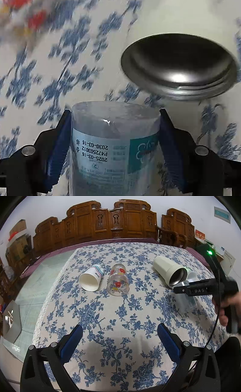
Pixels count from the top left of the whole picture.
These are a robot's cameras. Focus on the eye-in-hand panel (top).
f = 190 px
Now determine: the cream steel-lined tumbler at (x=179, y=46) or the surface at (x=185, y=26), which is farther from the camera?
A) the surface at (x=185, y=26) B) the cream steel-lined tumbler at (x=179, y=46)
B) the cream steel-lined tumbler at (x=179, y=46)
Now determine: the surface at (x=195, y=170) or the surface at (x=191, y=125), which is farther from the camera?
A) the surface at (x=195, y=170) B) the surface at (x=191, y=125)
B) the surface at (x=191, y=125)
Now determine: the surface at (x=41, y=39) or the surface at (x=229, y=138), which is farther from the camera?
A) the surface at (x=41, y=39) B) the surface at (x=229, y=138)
A) the surface at (x=41, y=39)
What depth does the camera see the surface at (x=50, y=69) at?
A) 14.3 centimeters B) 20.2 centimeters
B) 20.2 centimeters
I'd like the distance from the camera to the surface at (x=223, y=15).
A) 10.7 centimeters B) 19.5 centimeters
B) 19.5 centimeters
